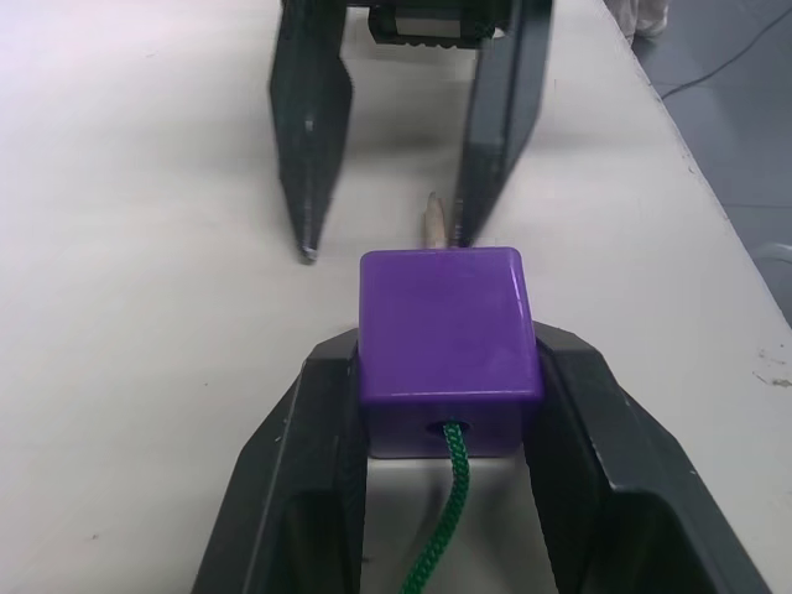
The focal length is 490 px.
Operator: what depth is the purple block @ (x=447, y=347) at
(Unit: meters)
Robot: 0.078 meters
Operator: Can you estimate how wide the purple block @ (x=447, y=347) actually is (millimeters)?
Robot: 28 millimeters
